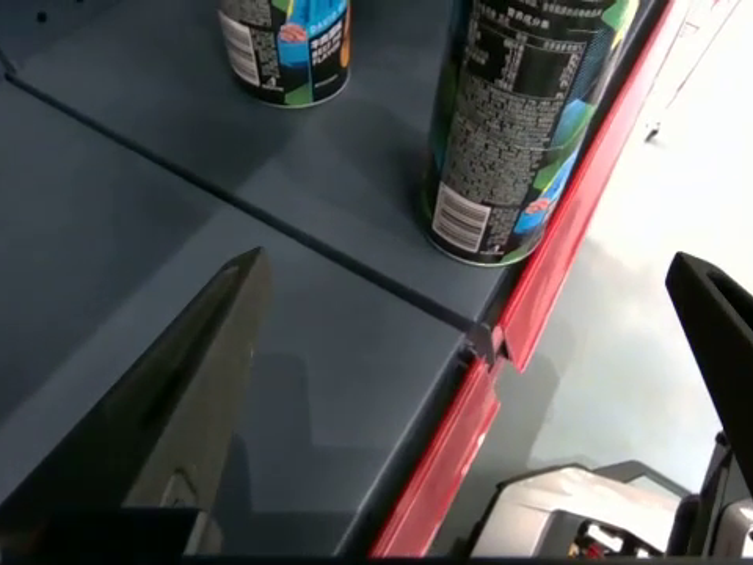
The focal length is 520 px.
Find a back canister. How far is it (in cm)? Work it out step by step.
Pixel: (286, 46)
Endpoints: (228, 54), (349, 54)
Size in the image = 349 - 228 = 121 px
Real size: about 6.3 cm
Distance = focal length * real size / size in the image = 520 * 6.3 / 121 = 27.1 cm
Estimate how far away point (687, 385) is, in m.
1.26
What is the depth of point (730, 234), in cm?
152.4
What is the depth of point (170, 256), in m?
0.23
